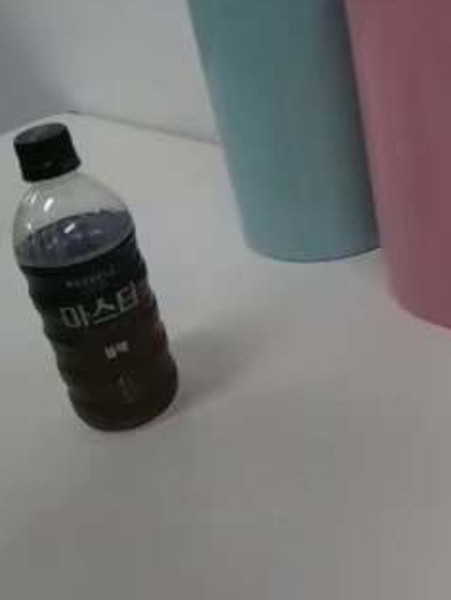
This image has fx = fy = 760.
Tell me if pixel (383,316) is farther away than the bottle near (100,293).
Answer: yes
What depth does the camera see pixel (400,417) at, in meters?
Answer: Pixel (400,417) appears at a camera distance of 0.422 m.
Out of pixel (281,402) and pixel (434,482), which is closer in?
Answer: Of pixel (281,402) and pixel (434,482), the camera is closer to pixel (434,482).
